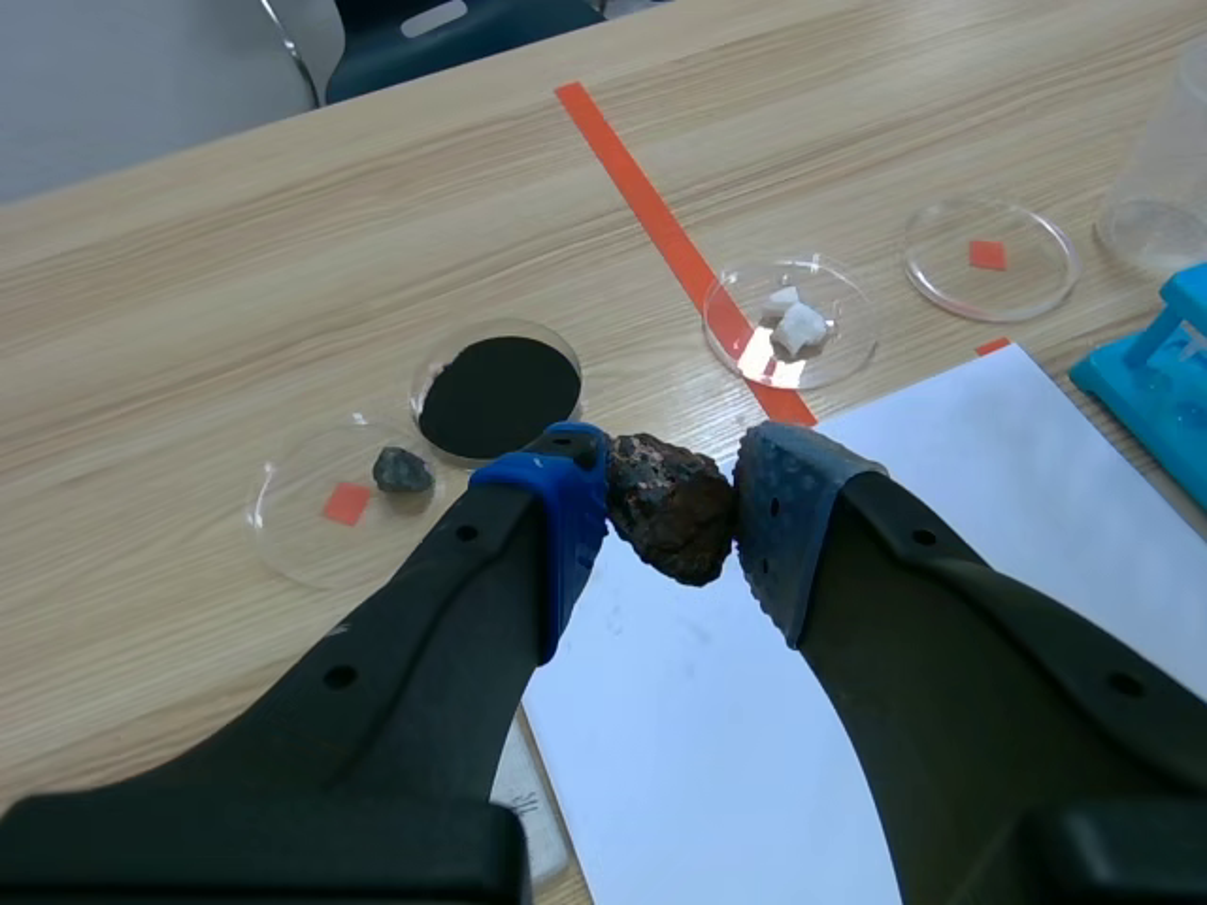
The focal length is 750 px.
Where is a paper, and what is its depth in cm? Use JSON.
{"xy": [702, 764], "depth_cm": 28.9}
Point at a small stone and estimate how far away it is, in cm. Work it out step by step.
Pixel: (400, 472)
Endpoints: (372, 470), (427, 470)
Apparent span = 427 - 372 = 55 px
Physical span ~ 2.6 cm
Distance = focal length * physical span / apparent span = 750 * 2.6 / 55 = 35.5 cm
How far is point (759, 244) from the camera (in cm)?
43.8
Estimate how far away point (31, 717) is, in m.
0.318
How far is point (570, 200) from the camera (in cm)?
47.2
